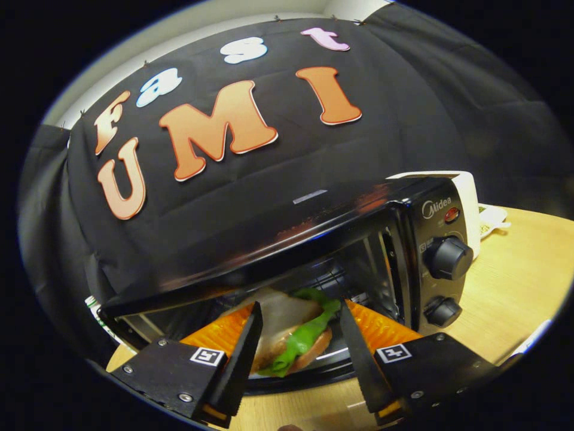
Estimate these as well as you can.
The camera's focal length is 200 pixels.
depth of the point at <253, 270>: 8.9 centimetres.
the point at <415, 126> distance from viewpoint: 54.8 centimetres.
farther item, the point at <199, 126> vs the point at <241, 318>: The point at <199, 126>.
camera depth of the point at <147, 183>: 52.6 centimetres.
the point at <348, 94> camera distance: 52.1 centimetres.
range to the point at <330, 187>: 56.3 centimetres.
